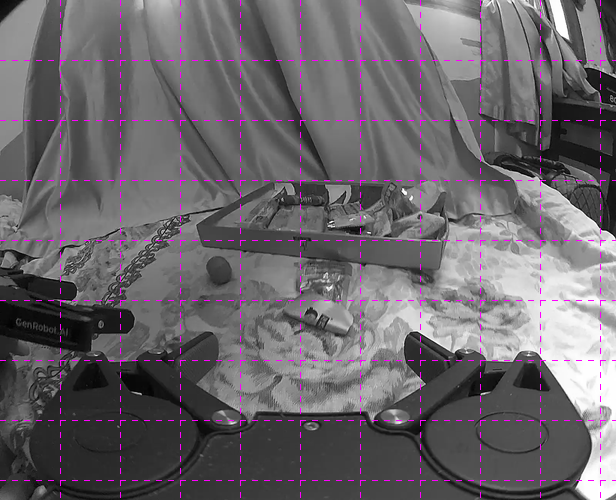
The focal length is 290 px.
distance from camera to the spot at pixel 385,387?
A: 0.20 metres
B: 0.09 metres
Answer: A: 0.20 metres
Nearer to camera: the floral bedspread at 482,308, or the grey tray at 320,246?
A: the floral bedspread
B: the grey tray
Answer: A: the floral bedspread
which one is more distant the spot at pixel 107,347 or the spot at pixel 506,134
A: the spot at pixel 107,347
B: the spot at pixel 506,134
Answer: B: the spot at pixel 506,134
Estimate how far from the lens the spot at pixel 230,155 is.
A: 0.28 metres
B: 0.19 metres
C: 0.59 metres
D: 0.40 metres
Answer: C: 0.59 metres
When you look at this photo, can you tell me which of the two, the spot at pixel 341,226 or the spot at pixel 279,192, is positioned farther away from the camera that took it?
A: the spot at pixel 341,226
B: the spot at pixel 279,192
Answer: B: the spot at pixel 279,192
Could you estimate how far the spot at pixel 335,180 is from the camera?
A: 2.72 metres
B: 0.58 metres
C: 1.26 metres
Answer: B: 0.58 metres
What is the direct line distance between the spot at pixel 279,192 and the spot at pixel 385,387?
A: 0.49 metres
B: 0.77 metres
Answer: A: 0.49 metres
